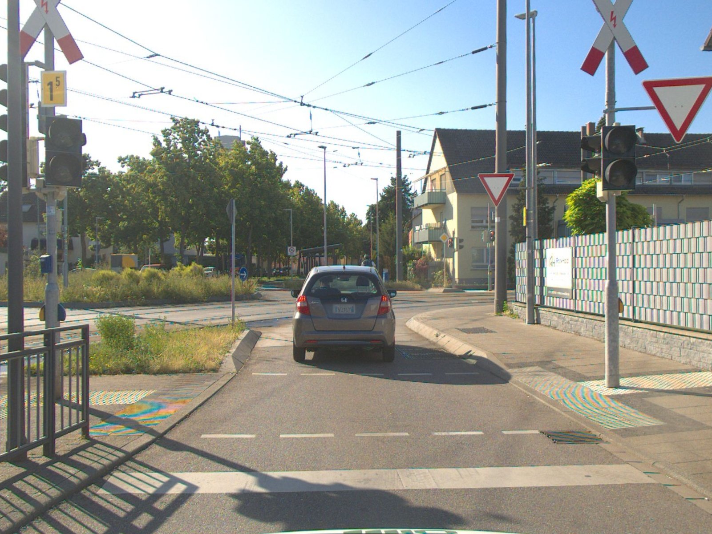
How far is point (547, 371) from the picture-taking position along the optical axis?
10261 mm

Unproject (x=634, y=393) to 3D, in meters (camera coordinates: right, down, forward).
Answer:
(3.22, 1.39, 8.28)

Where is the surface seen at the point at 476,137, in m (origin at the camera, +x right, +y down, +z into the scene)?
(9.63, -9.82, 57.13)

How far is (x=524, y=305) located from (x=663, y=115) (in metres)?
9.19

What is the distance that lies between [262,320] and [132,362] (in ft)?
32.5

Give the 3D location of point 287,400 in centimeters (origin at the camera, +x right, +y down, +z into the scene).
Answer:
(-80, 149, 843)

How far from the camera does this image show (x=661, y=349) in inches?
428

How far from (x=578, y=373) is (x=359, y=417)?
386 cm

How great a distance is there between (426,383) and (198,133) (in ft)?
175

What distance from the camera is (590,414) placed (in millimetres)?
7513

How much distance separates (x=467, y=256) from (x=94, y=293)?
104ft

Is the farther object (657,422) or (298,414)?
(298,414)

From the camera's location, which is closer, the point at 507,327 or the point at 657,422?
the point at 657,422

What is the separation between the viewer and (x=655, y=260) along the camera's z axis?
11.2 m

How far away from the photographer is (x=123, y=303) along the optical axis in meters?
25.7

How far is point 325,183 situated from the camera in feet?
151

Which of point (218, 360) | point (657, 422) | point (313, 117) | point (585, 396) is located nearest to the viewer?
point (657, 422)

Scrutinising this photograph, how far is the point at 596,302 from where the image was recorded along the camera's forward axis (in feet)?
43.8

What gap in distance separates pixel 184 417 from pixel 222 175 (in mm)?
61534

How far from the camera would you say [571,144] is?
189 ft

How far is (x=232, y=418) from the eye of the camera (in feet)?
24.3

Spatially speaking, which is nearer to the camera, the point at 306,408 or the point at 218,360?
the point at 306,408

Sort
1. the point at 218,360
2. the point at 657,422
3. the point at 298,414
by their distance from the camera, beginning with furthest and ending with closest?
the point at 218,360, the point at 298,414, the point at 657,422
